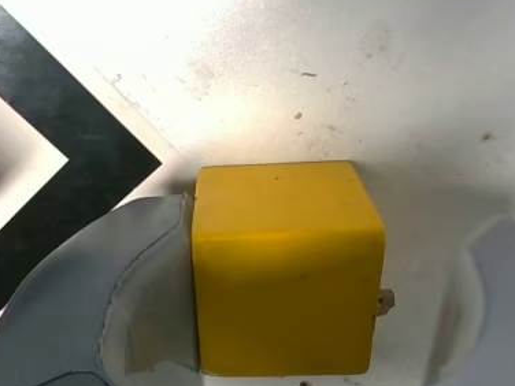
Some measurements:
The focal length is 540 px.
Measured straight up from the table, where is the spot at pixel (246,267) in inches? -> Its height is 1.7 inches.
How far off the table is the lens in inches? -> It's 5.4 inches up.
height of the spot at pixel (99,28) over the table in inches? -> Its height is 0.0 inches.
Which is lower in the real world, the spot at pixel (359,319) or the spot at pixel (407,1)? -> It's the spot at pixel (407,1).
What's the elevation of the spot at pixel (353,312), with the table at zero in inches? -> It's 1.8 inches up.
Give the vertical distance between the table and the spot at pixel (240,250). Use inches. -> It's 1.7 inches up.
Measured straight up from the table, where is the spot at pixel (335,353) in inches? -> It's 1.8 inches up.
